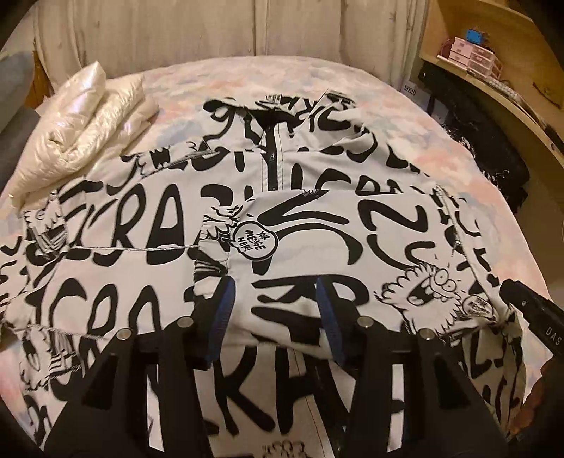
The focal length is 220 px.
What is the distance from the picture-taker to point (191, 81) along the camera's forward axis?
0.60 metres

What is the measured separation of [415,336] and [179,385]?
0.08 meters

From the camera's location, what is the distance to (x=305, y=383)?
0.486 feet

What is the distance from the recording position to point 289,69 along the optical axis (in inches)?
29.53

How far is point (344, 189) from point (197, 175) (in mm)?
198

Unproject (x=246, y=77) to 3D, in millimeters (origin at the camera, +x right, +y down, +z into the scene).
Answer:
(-108, -504, 628)

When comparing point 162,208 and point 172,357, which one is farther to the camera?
point 162,208

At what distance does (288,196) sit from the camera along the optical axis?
267mm

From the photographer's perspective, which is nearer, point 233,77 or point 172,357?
point 172,357

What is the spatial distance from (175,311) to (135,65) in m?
1.50

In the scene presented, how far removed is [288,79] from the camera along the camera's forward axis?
2.100 ft

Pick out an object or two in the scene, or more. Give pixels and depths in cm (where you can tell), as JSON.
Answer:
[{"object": "puffy white garment", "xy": [81, 123]}, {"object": "wooden shelf", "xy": [454, 20]}, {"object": "jacket", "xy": [147, 253], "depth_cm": 20.7}, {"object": "speech bubble", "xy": [255, 242], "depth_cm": 22.5}]

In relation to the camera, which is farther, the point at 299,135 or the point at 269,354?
the point at 299,135

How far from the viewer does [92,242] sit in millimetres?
198

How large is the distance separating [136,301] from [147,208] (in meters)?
0.12

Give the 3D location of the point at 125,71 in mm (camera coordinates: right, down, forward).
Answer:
(-970, -971, 874)

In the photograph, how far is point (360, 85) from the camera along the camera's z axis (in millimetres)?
710

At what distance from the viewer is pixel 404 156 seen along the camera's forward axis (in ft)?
1.31
